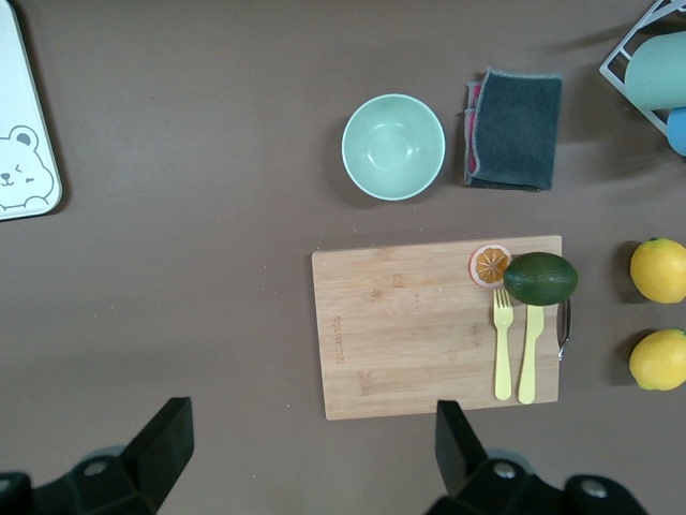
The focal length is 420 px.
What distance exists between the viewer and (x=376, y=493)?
0.616 metres

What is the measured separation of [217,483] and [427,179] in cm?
52.7

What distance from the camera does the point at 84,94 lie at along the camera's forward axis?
51.6cm

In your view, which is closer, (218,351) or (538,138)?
(538,138)

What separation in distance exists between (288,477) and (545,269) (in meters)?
0.463

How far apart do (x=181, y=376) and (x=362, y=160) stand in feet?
1.272

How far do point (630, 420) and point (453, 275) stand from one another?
0.352m

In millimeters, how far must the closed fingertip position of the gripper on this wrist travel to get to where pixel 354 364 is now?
415

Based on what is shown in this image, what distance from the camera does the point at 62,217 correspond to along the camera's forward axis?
541 mm

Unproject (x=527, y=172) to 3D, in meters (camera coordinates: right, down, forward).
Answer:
(0.228, -0.109, 0.518)

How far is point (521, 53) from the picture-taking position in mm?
516

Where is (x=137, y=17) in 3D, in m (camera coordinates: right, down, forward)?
(-0.254, -0.296, 0.503)

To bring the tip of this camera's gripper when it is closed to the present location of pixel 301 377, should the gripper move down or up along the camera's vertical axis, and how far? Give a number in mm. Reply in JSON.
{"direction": "down", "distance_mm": 106}

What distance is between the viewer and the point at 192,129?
20.70 inches

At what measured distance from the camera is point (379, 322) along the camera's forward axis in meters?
0.559

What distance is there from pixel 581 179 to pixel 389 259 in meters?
0.274

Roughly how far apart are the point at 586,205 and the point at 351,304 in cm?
34.0

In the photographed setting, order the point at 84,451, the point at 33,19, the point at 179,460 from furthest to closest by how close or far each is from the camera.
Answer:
the point at 84,451 → the point at 33,19 → the point at 179,460

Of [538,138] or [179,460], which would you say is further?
[538,138]

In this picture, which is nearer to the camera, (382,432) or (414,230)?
(414,230)

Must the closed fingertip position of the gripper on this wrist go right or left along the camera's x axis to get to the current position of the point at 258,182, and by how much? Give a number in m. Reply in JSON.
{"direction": "left", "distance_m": 0.102}

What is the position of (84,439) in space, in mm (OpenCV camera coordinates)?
(-378, 260, 594)

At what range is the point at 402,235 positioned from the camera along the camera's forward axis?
0.552m

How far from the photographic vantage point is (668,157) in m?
0.539

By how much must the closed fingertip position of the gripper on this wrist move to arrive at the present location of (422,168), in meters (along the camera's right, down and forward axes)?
(0.104, -0.169, 0.339)

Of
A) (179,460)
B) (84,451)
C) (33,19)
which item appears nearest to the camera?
(179,460)

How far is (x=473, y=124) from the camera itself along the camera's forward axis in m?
0.512
